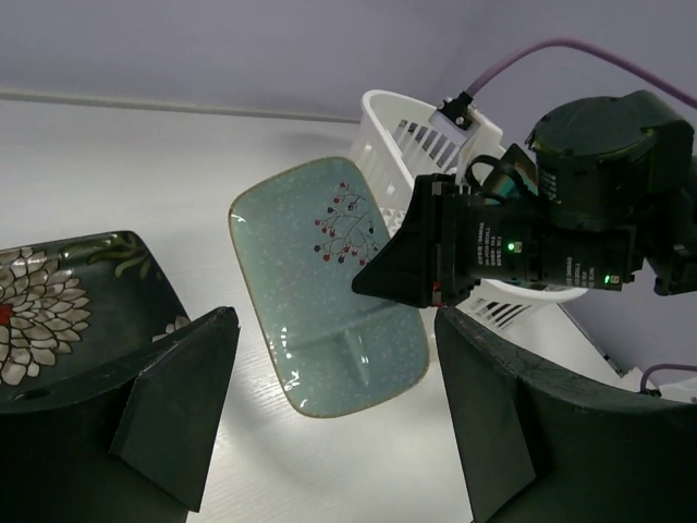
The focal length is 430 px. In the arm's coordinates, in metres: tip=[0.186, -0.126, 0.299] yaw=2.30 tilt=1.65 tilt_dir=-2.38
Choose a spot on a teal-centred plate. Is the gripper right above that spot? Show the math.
Teal-centred plate: pixel (346, 351)
Going straight down, the gripper lands at: (193, 519)
Gap right in the picture ≈ 0.078 m
Gap up in the picture ≈ 0.104 m
Picture right, in the arm's axes = (cos(yaw), sin(yaw)) = (cos(2.30), sin(2.30)) = (-0.666, 0.746)
Picture up, in the arm's axes = (-sin(yaw), cos(yaw)) = (-0.746, -0.666)
Move = gap right × picture right + gap up × picture up = 0.078 × (-0.666, 0.746) + 0.104 × (-0.746, -0.666) = (-0.130, -0.011) m
New position = tip + move = (0.186, -0.126) + (-0.130, -0.011) = (0.056, -0.137) m
Length of the move = √((-0.130)² + (-0.011)²) = 0.130 m
Lined up (within 0.02 m)? 0.130 ≥ 0.02, so no
